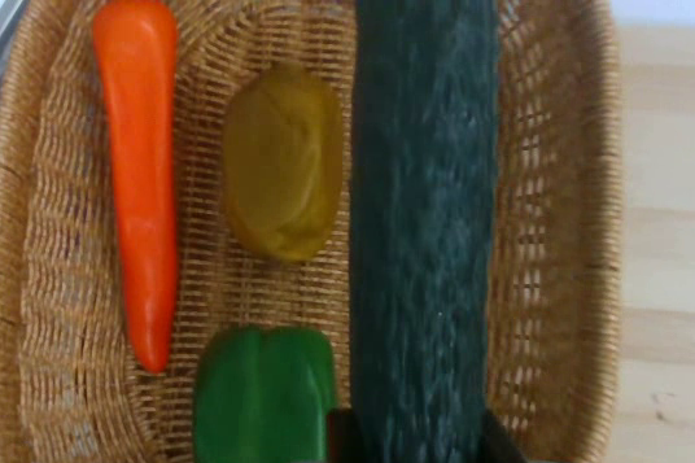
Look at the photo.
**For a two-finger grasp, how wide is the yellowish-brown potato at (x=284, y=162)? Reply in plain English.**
The yellowish-brown potato at (x=284, y=162) is approximately 5.4 cm in width.

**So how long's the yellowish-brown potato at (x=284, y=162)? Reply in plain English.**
The longest measurement of the yellowish-brown potato at (x=284, y=162) is around 9.2 cm.

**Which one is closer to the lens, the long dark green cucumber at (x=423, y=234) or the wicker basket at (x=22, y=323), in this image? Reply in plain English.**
Comparing the long dark green cucumber at (x=423, y=234) and the wicker basket at (x=22, y=323), the smaller distance from the camera belongs to the long dark green cucumber.

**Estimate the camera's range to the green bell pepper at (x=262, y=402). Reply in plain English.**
In camera coordinates, the green bell pepper at (x=262, y=402) has a depth of 32.6 cm.

